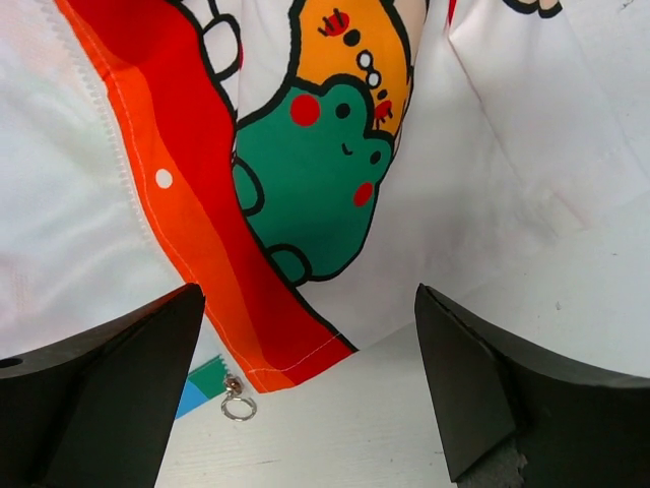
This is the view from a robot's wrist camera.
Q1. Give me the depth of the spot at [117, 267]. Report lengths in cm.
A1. Roughly 21.4 cm from the viewpoint.

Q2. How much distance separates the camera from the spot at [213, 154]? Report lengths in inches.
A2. Roughly 7.2 in.

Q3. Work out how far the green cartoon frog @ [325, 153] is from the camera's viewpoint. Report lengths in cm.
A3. The depth is 16.3 cm.

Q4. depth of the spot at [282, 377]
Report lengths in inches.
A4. Approximately 9.0 in.

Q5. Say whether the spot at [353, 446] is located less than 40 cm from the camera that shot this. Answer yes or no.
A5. yes

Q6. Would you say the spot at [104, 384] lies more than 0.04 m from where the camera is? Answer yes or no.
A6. yes

